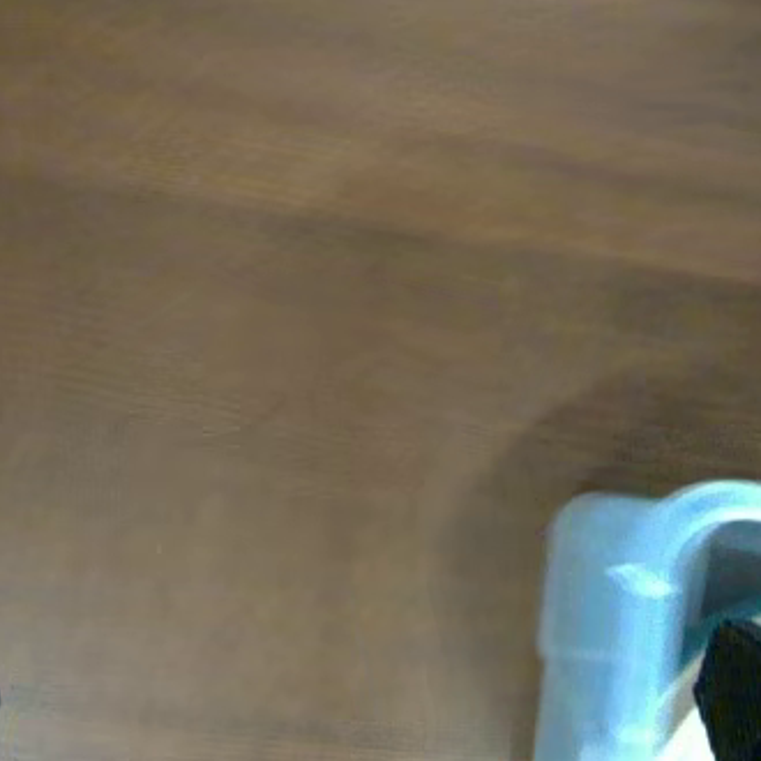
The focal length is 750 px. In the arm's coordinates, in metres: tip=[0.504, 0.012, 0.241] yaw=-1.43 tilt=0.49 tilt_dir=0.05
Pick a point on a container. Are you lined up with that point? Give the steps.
Container: at (732, 547)
Where the gripper would land: (324, 489)
Gap right in the image ≈ 0.188 m
Gap up in the image ≈ -0.025 m
Image right, in the arm's axes = (cos(yaw), sin(yaw)) = (cos(-1.43), sin(-1.43)) = (0.140, -0.990)
Image up, in the arm's axes = (-sin(yaw), cos(yaw)) = (0.990, 0.140)
Move = gap right * image right + gap up * image up = 0.188 * (0.140, -0.990) + (-0.025) * (0.990, 0.140) = (0.002, -0.190) m
Goal = tip + move = (0.504, 0.012) + (0.002, -0.190) = (0.506, -0.178) m
Length of the move = sqrt(0.002^2 + (-0.190)^2) = 0.190 m
Lined up (within 0.02 m)? 0.190 >= 0.02, so no
